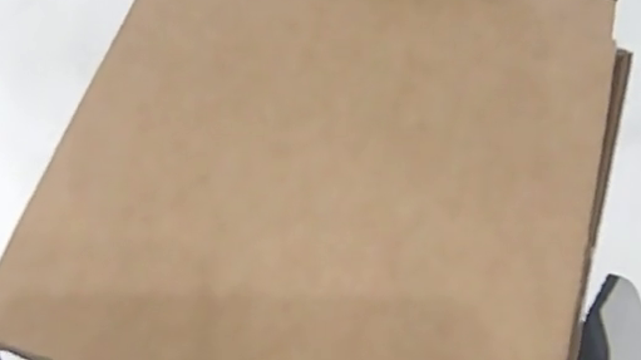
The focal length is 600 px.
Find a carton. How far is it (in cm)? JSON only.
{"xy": [330, 185], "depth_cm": 10.2}
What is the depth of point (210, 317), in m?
0.093
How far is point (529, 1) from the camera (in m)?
0.125
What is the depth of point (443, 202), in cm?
10.1
